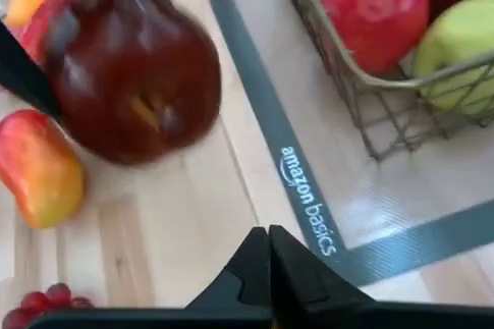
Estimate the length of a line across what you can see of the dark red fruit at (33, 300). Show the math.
Actual size ≈ 2.1 cm
Edge pixels: (23, 298), (51, 306)
Size in the image = sqrt((51 - 23)^2 + (306 - 298)^2) = 29 px
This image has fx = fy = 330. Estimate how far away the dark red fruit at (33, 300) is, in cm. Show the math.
Distance from the camera = focal length * actual size / size in the image = 330 * 2.1 / 29 = 23.9 cm
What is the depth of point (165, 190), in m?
0.28
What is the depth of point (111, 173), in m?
0.30
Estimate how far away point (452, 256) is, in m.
0.21
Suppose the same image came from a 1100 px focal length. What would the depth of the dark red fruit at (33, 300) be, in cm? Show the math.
Distance from the camera = focal length * actual size / size in the image = 1100 * 2.1 / 29 = 79.7 cm
